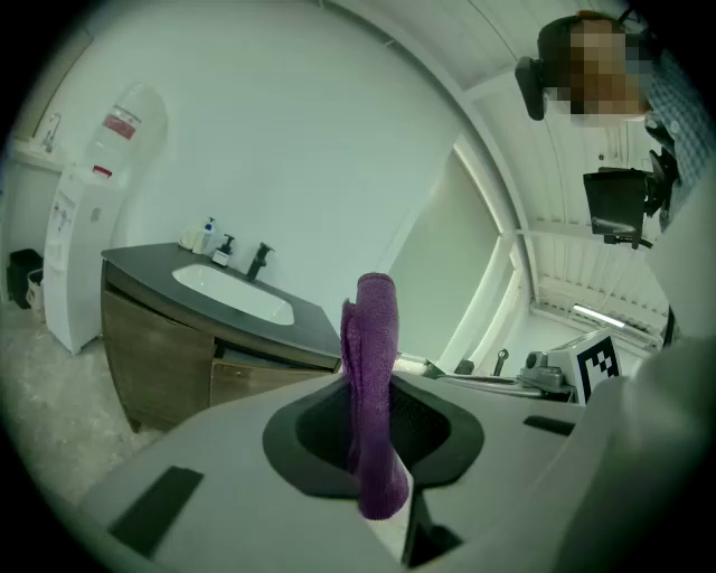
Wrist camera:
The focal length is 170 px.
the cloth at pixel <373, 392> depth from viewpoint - 0.09 meters
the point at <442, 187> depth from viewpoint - 1.28 meters
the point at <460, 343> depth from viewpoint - 2.03 meters
